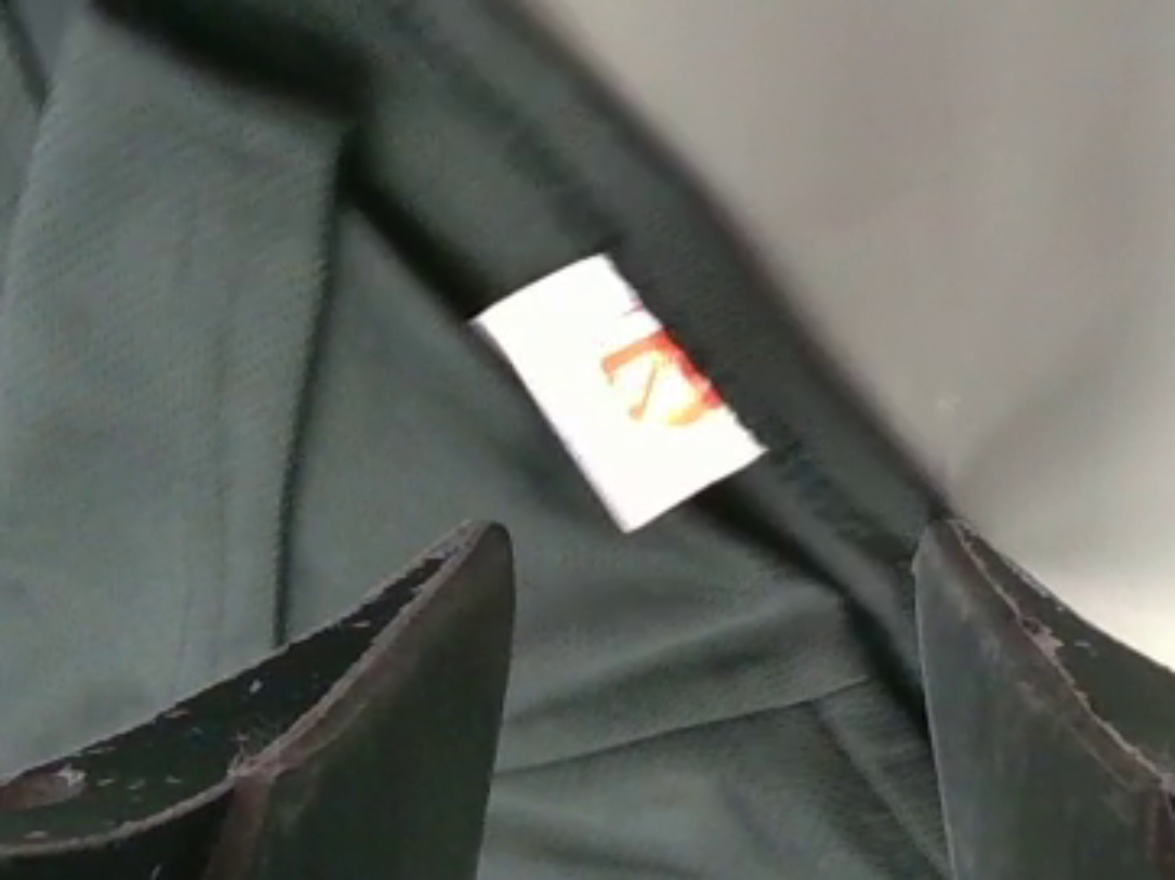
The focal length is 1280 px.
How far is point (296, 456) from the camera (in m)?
0.163
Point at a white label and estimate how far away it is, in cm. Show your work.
Pixel: (624, 388)
Edges: (542, 277), (696, 494)
Size in pixels = √((696 - 542)² + (494 - 277)²) = 266 px
Physical size ≈ 3.1 cm
Depth = focal length · physical size / size in pixels = 1280 · 3.1 / 266 = 14.9 cm
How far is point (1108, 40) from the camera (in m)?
0.117
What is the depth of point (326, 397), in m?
0.158
